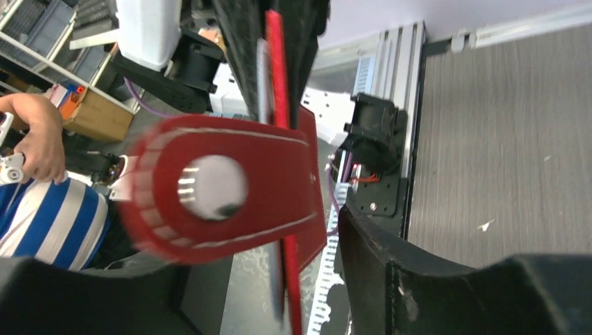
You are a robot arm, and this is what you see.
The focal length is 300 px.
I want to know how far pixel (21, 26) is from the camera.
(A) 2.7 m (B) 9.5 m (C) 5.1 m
A
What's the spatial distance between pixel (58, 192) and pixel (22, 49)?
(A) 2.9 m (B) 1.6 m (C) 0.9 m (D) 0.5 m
A
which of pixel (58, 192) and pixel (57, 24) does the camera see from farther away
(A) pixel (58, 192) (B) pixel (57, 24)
B
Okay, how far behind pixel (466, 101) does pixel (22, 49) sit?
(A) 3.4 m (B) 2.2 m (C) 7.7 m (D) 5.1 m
B
